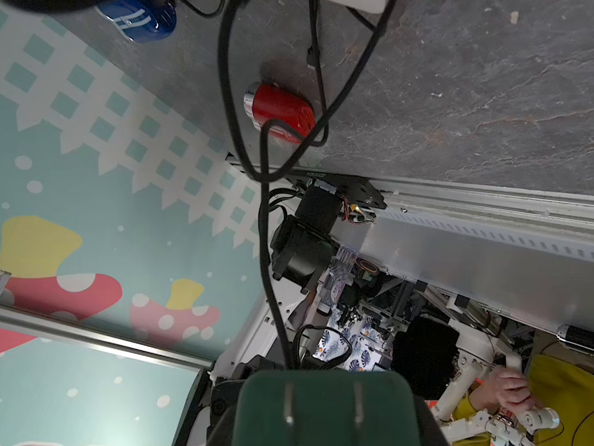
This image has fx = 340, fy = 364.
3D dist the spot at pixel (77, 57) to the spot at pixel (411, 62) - 0.603 m
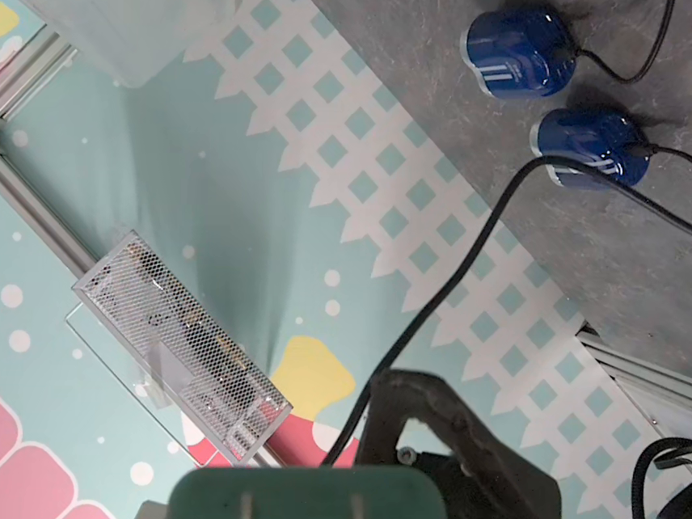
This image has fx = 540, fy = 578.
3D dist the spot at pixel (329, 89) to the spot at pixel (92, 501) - 0.611 m
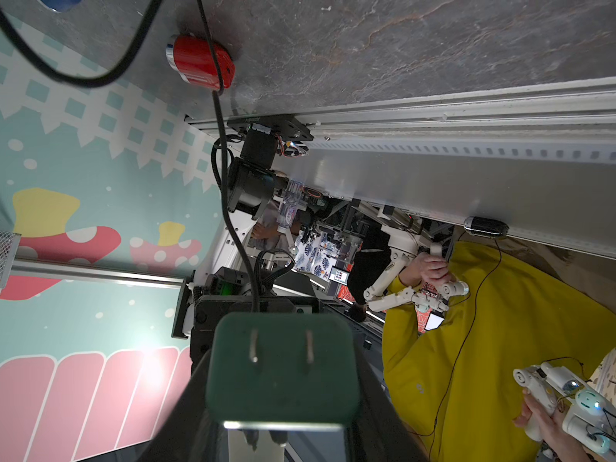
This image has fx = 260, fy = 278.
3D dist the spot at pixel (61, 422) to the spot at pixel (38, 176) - 0.602 m
